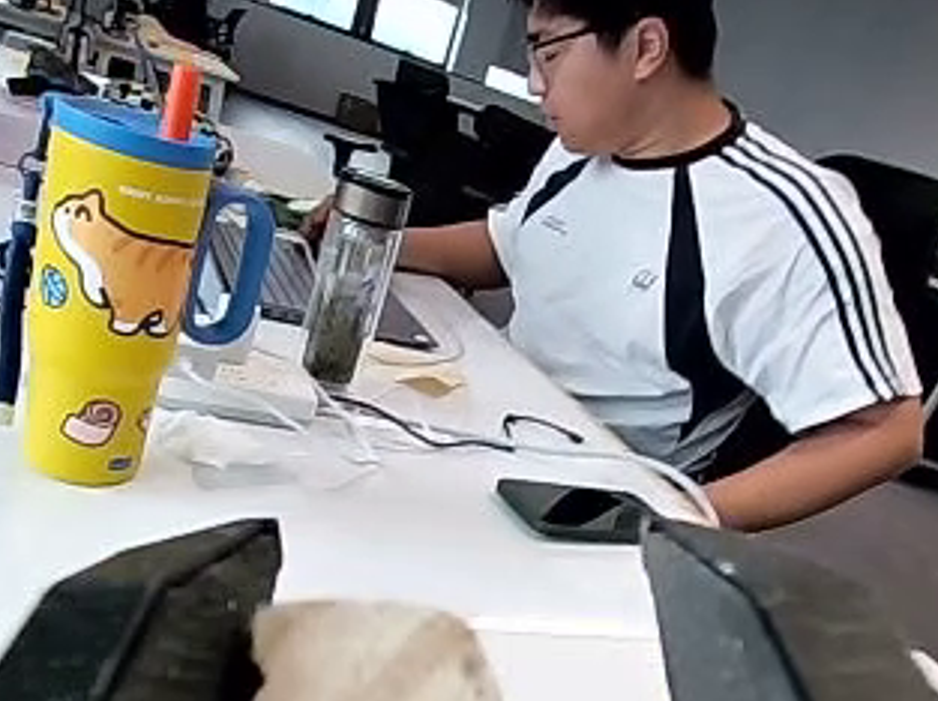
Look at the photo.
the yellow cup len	20.6 cm
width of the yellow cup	13.5 cm
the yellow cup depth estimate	47.7 cm
